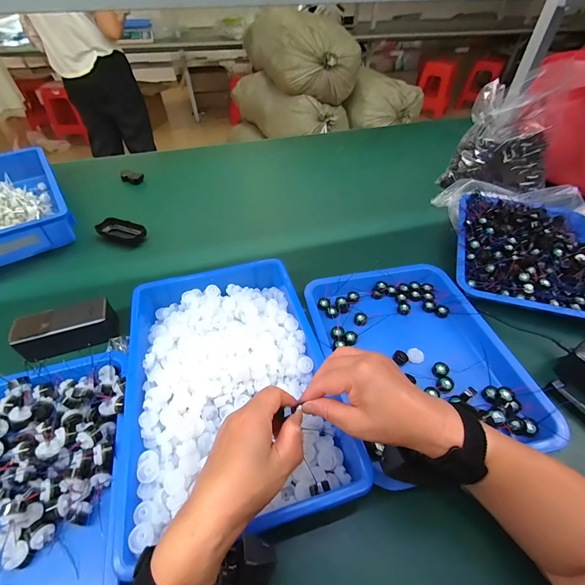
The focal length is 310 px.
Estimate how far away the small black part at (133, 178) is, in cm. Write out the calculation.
Opposite edges: (119, 175), (144, 180)
Actual size ≈ 7.0 cm
Size in pixels = √((144 - 119)² + (180 - 175)²) = 25 px
Depth = focal length · actual size / size in pixels = 310 · 7.0 / 25 = 86.8 cm
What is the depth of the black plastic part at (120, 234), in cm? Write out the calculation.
Opposite edges: (95, 225), (145, 237)
Actual size ≈ 11.5 cm
Size in pixels = √((145 - 95)² + (237 - 225)²) = 51 px
Depth = focal length · actual size / size in pixels = 310 · 11.5 / 51 = 69.9 cm
